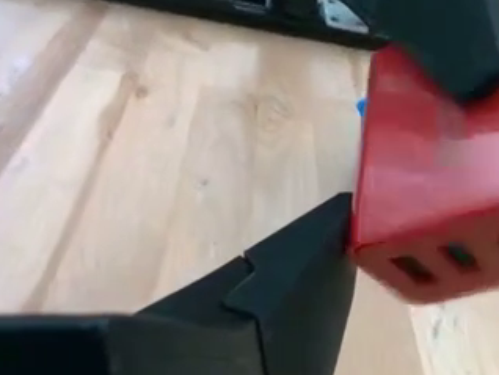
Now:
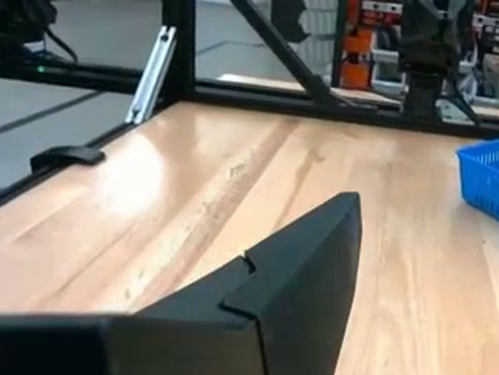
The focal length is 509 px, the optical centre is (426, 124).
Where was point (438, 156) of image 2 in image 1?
[320, 81]
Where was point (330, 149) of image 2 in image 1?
[159, 70]
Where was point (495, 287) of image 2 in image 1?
[418, 341]
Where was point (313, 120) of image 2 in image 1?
[129, 8]
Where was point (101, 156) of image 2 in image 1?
out of view
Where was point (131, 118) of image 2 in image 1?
out of view
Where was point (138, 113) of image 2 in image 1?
out of view
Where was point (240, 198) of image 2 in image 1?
out of view
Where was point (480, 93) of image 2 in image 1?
out of view
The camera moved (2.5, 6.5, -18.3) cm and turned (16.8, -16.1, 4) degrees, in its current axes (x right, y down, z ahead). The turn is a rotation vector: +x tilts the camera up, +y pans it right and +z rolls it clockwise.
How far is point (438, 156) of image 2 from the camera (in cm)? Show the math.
In image 1: (320, 81)
Lens distortion: small
Without the rotation = (320, 81) rotated by (-16.8, 16.1, -4) degrees = (467, 235)
Disparity in y = 235 − 156 = 79 px
Pixels from centre = 235 − 124 = 111 px
Depth = (focal length × move down − pixels from centre × move ahead) / disparity = (509 × 6.5 − 111 × (-18.3)) / 79 = (3308.5 − (-2031.3)) / 79 = 5339.8 / 79 = 67.6 cm
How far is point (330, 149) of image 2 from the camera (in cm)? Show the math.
In image 1: (159, 70)
Lens distortion: small
Without the rotation = (159, 70) rotated by (-16.8, 16.1, -4) degrees = (322, 232)
Disparity in y = 232 − 149 = 83 px
Pixels from centre = 232 − 124 = 108 px
Depth = (focal length × move down − pixels from centre × move ahead) / disparity = (509 × 6.5 − 108 × (-18.3)) / 83 = (3308.5 − (-1976.4)) / 83 = 5284.9 / 83 = 63.7 cm
